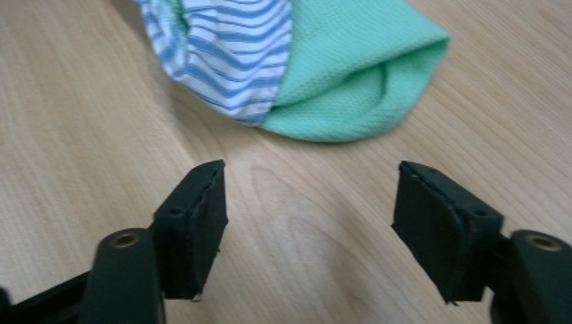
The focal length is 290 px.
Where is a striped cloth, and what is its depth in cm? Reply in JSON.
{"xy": [219, 38], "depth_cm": 13.1}
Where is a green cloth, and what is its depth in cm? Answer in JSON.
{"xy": [368, 47], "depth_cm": 14.5}
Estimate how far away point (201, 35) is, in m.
0.12
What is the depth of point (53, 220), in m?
0.12
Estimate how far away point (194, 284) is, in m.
0.07
